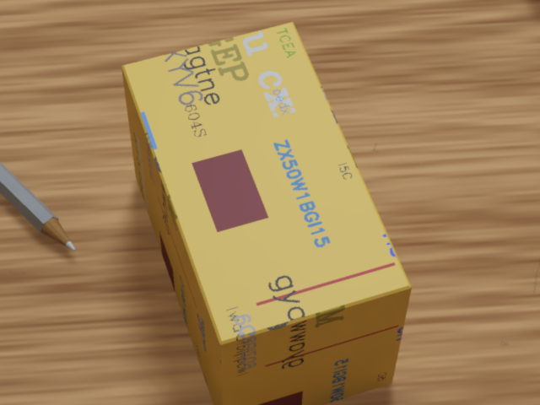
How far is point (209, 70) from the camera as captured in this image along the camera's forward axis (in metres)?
0.489

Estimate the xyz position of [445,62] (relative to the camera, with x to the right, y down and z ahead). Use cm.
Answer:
(7.5, -5.9, 58.6)

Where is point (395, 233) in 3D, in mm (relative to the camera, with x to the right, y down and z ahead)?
(49, 12, 541)

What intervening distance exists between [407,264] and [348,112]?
0.075m

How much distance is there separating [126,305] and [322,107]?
111mm

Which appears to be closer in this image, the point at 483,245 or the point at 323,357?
the point at 323,357

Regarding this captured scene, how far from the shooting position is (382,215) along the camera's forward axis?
545 mm

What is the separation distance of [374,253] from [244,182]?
51 mm

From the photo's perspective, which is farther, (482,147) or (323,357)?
(482,147)

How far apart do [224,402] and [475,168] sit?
0.155m

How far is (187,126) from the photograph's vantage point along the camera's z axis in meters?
0.476

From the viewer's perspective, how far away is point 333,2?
603 millimetres

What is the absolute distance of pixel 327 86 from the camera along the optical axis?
0.579 m

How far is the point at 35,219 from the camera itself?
0.534 metres

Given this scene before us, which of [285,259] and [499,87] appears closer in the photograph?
[285,259]

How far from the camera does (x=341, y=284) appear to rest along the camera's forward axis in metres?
0.444

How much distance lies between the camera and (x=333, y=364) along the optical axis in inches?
18.68
